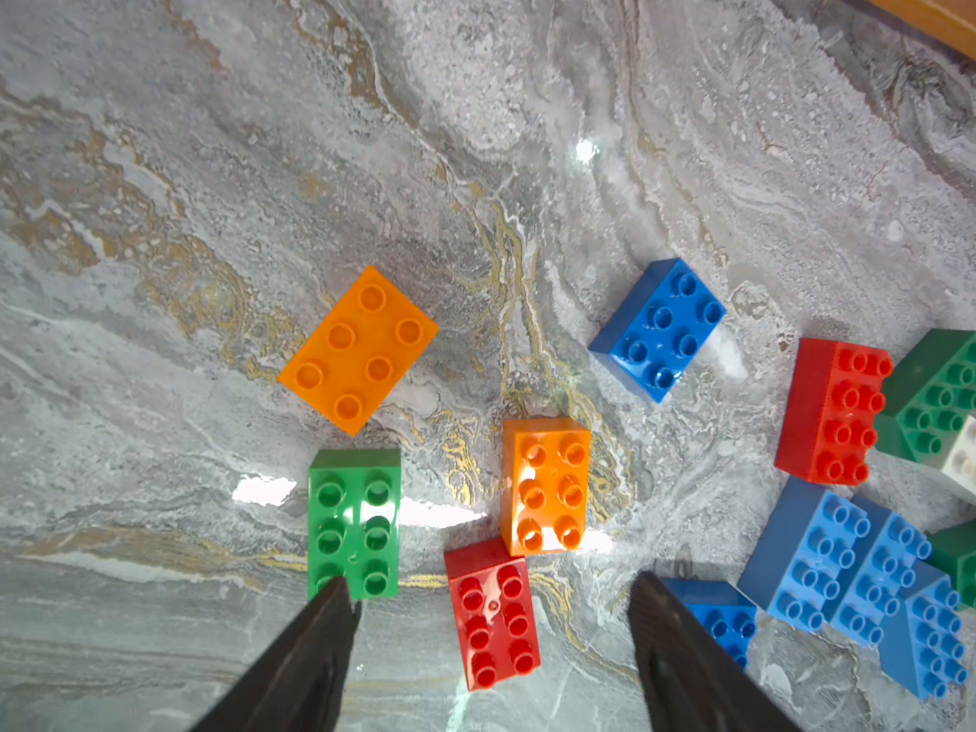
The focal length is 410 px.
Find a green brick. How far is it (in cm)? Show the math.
Location: (354, 523)
Edge pixels: (308, 525), (397, 525)
Size in pixels = 397 − 308 = 89 px
True size ≈ 3.1 cm
Distance = focal length × true size / size in pixels = 410 × 3.1 / 89 = 14.3 cm
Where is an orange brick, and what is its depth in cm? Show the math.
Location: (545, 485)
Edge pixels: (504, 486), (588, 489)
Size in pixels = √((588 − 504)² + (489 − 486)²) = 84 px
True size ≈ 3.3 cm
Distance = focal length × true size / size in pixels = 410 × 3.3 / 84 = 16.1 cm
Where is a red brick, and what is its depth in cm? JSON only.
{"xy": [493, 615], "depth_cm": 16.6}
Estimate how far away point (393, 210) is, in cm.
15.7
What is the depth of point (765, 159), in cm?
19.1
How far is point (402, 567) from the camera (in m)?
0.17
